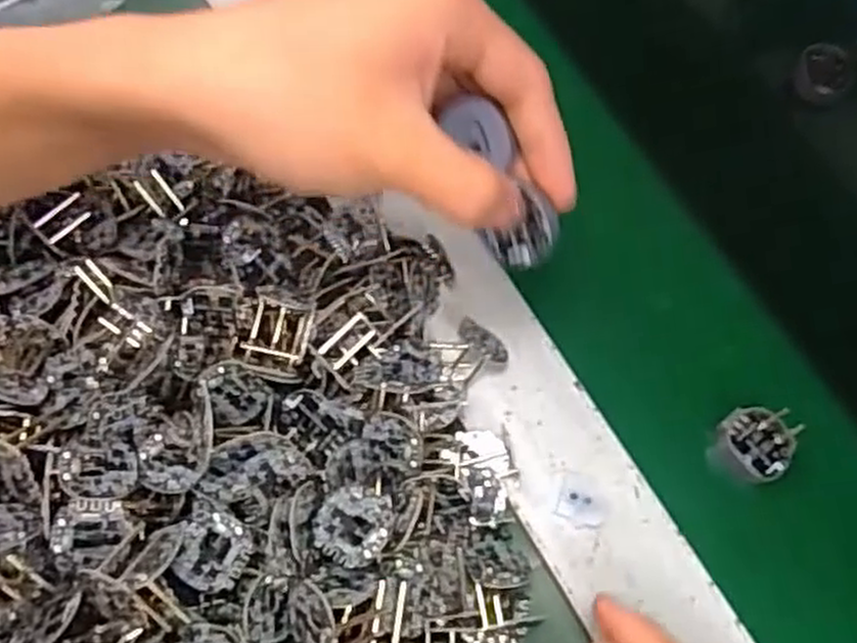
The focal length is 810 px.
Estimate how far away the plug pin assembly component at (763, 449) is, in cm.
33.0
